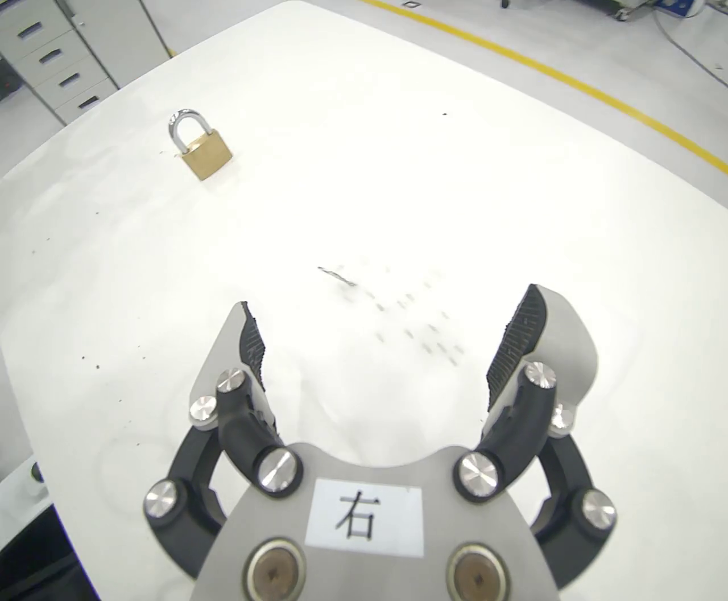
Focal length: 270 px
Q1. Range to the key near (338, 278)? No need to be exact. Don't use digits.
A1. twenty-two centimetres

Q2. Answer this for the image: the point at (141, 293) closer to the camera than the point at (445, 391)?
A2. no

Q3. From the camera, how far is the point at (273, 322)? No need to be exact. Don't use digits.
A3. twenty-one centimetres

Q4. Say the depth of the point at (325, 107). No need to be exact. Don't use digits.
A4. thirty-one centimetres

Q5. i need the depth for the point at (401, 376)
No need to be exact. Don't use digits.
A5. eighteen centimetres

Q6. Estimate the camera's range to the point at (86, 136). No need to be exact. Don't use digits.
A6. thirty-four centimetres

